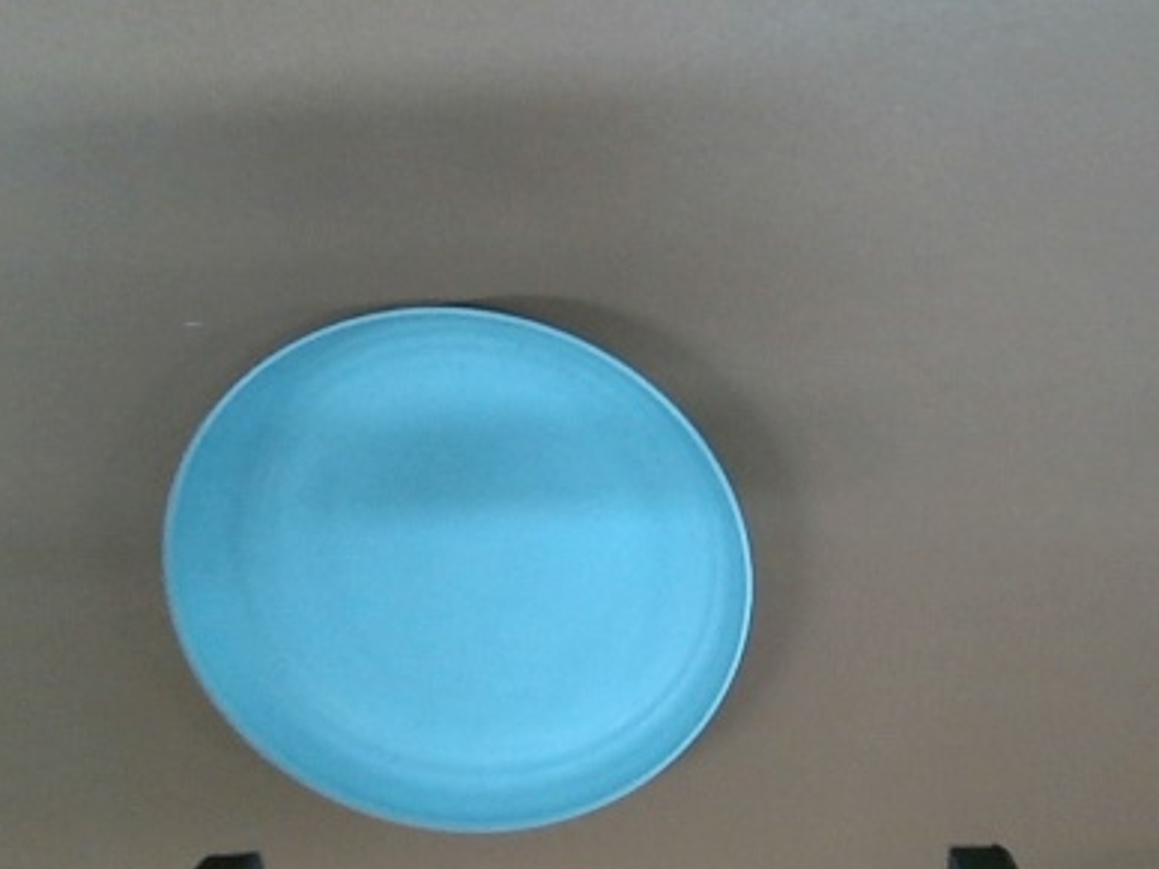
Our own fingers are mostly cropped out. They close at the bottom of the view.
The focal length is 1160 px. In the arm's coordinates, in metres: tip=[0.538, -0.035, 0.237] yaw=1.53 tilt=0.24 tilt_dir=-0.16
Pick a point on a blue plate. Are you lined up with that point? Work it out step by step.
Blue plate: at (458, 571)
Where the gripper would land: (669, 375)
Offset right in the image: about -0.076 m
Offset up in the image: about -0.072 m
Image right, in the arm's axes = (cos(yaw), sin(yaw)) = (cos(1.53), sin(1.53)) = (0.041, 0.999)
Image up, in the arm's axes = (-sin(yaw), cos(yaw)) = (-0.999, 0.041)
Move = offset right * image right + offset up * image up = -0.076 * (0.041, 0.999) + (-0.072) * (-0.999, 0.041) = (0.069, -0.079) m
Target = tip + move = (0.538, -0.035) + (0.069, -0.079) = (0.607, -0.114) m
Distance to move = sqrt(0.069^2 + (-0.079)^2) = 0.105 m
Lined up (within 0.02 m)? 0.105 >= 0.02, so no
